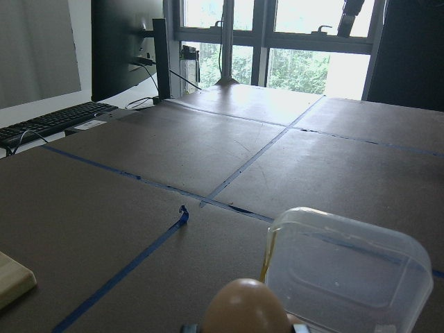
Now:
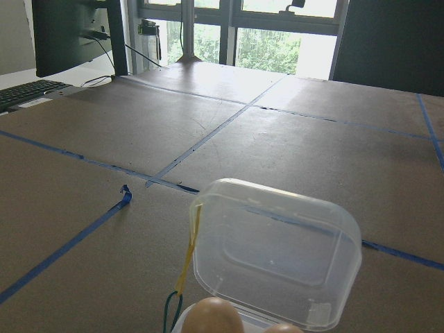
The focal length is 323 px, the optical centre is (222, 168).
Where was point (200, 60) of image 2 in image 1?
[237, 82]
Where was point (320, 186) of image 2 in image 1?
[368, 209]
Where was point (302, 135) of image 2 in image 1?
[344, 158]
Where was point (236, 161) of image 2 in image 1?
[282, 183]
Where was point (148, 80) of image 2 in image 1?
[190, 103]
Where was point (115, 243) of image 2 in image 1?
[178, 259]
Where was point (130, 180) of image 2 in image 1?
[184, 200]
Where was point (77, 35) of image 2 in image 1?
[127, 62]
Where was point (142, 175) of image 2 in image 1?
[195, 195]
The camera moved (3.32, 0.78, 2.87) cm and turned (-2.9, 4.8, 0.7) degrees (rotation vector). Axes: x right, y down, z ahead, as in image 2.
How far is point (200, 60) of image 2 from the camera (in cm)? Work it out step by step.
Match in image 1: (237, 82)
Lens distortion: small
With the camera's turn undone = (237, 82) rotated by (2.9, -4.8, -0.7) degrees = (209, 64)
Disparity in x = 209 - 200 = 9 px, too small to triangulate
Depth by eye ~ 124.1 cm
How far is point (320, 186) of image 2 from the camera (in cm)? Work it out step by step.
Match in image 1: (368, 209)
Lens distortion: small
With the camera's turn undone = (368, 209) rotated by (2.9, -4.8, -0.7) degrees = (336, 190)
Disparity in x = 336 - 320 = 16 px
Pixels from centre = 336 - 222 = 114 px
Depth = (focal length * move right - pixels from centre * move ahead) / disparity = (323 * 3.32 - 114 * 2.87) / 16 = (1072.36 - 327.18) / 16 = 745.18 / 16 = 46.6 cm
